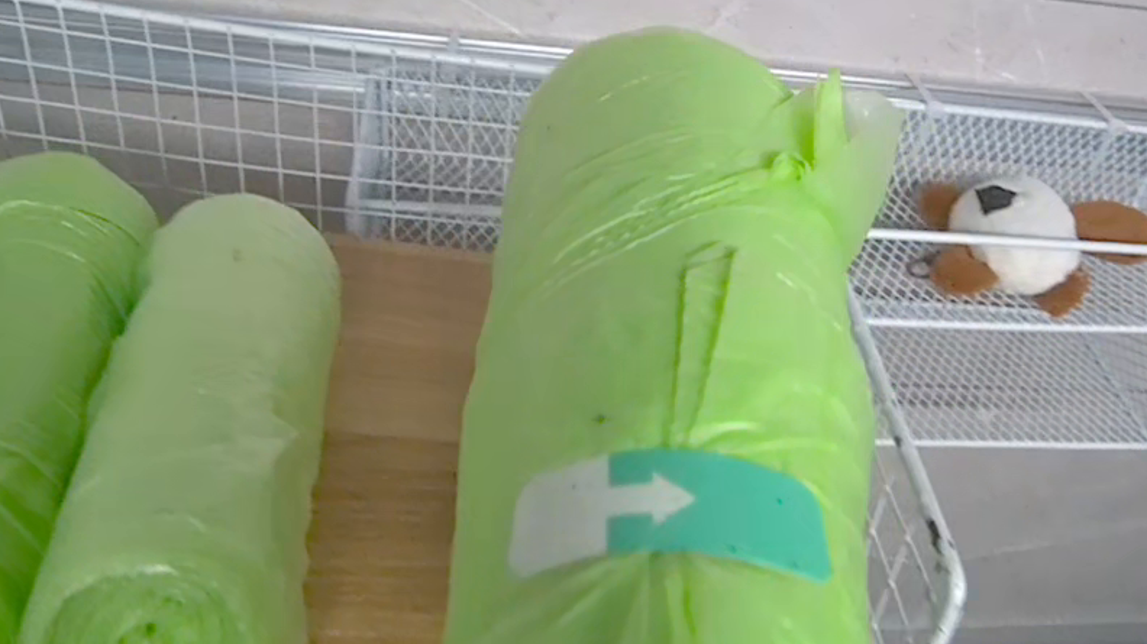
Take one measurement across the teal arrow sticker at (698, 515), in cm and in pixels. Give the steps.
True span ≈ 2.8 cm
Opposite edges: (514, 511), (824, 519)
Apparent span = √((824 − 514)² + (519 − 511)²) = 310 px
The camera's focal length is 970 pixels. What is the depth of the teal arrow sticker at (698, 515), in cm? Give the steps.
Distance = focal length × true span / apparent span = 970 × 2.8 / 310 = 8.8 cm
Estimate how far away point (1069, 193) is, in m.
0.544
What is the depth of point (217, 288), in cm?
23.7
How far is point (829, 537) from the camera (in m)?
0.089
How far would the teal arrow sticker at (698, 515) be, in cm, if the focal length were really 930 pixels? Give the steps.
Distance = focal length × true span / apparent span = 930 × 2.8 / 310 = 8.4 cm
